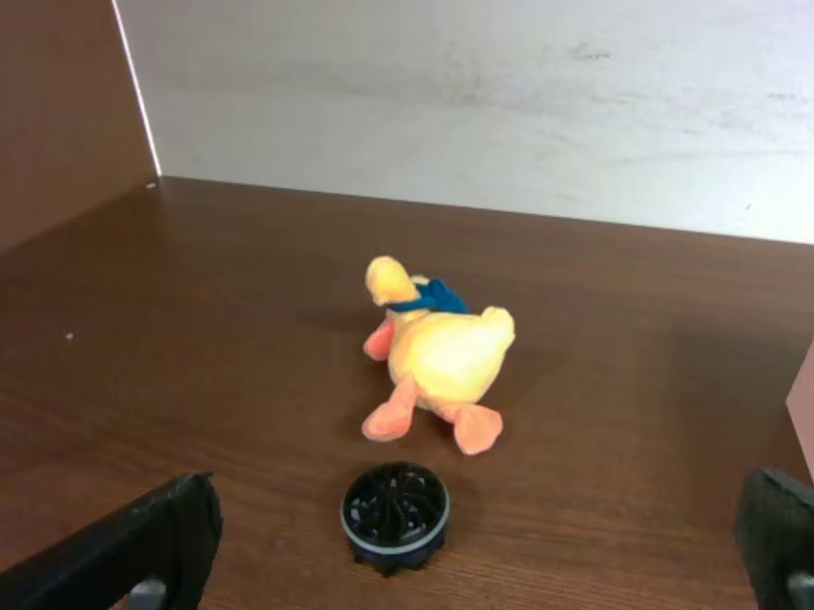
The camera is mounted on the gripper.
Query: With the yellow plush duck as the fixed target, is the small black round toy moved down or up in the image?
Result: up
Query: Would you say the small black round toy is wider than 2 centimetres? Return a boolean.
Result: true
